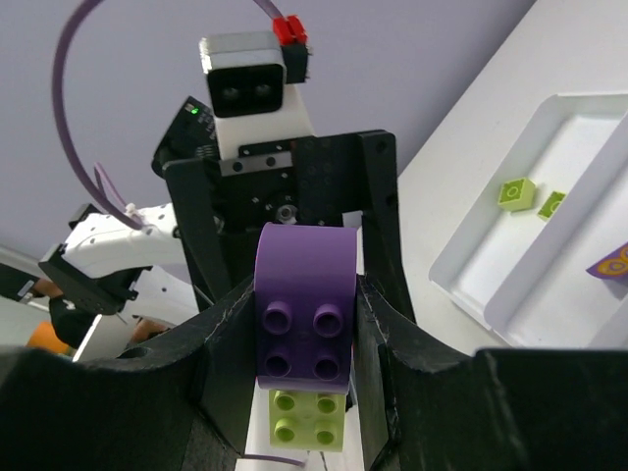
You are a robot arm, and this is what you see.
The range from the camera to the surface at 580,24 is 53 centimetres.
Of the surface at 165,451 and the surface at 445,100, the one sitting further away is the surface at 445,100.
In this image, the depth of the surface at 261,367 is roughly 13 centimetres.
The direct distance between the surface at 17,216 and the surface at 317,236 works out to 87 centimetres.
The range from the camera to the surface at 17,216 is 76 centimetres.
